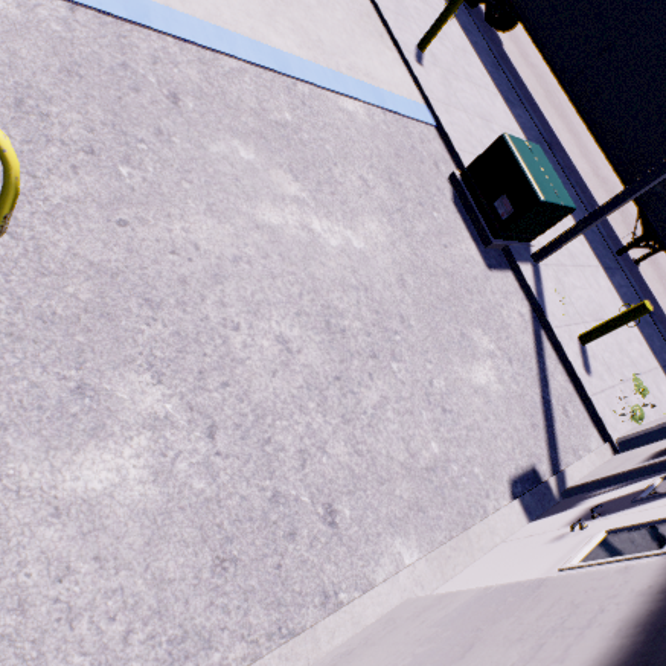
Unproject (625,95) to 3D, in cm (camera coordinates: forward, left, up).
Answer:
(1130, -680, 547)

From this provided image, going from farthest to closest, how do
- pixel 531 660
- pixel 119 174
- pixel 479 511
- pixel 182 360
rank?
pixel 479 511 > pixel 119 174 > pixel 182 360 > pixel 531 660

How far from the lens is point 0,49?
461 cm

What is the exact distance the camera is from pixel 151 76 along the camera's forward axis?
5.55 m

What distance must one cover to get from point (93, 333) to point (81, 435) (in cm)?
81

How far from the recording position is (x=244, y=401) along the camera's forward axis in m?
4.20

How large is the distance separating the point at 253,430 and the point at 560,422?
4.91 meters

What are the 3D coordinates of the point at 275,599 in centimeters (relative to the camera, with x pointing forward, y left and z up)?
(351, 42, -198)

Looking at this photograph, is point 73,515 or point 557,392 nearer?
point 73,515

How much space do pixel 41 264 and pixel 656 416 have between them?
9689 millimetres

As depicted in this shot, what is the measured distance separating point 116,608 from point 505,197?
7.55 m

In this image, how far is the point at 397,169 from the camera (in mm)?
7730

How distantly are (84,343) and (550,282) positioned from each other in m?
7.74

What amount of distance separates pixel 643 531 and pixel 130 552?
3678 millimetres

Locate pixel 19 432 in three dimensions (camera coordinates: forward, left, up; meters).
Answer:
(3.19, 1.99, -0.64)

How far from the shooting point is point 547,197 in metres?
7.66

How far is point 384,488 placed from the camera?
180 inches

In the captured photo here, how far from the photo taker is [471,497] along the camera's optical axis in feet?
16.9

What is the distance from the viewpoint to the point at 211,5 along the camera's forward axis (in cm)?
684

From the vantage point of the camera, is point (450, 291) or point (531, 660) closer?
point (531, 660)

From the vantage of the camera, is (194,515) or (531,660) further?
(194,515)

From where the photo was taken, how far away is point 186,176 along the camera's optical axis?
5.12 metres

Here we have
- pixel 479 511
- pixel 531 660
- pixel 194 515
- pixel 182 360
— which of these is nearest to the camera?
pixel 531 660
